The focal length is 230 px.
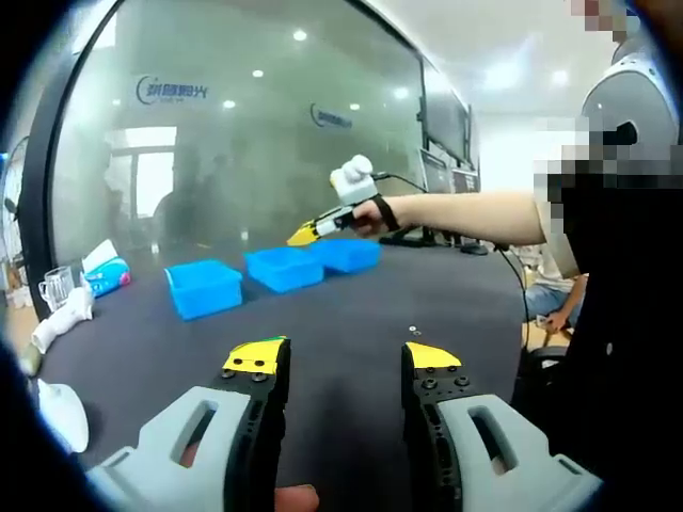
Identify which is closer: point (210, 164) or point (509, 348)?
point (509, 348)

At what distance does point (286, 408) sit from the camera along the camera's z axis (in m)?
0.14

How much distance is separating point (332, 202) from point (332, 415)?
32.61 inches

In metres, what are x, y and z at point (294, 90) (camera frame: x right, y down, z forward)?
(-0.204, -0.585, 0.677)

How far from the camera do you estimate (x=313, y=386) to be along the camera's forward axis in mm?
174

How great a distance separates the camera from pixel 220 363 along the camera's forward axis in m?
0.19

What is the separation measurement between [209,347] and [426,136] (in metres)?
0.86

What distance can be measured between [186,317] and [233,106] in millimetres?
619

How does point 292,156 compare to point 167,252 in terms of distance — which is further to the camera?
point 292,156

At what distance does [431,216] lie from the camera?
0.34 m

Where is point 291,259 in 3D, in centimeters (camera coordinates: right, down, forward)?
(-13.4, 2.9, 52.2)

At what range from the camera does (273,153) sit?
679 millimetres

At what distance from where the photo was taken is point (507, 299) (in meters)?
0.33

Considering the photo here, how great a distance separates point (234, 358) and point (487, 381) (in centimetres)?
21.1

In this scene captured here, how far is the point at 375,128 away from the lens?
1040 millimetres

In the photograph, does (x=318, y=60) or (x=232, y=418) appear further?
(x=318, y=60)

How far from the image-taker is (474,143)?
1187 millimetres
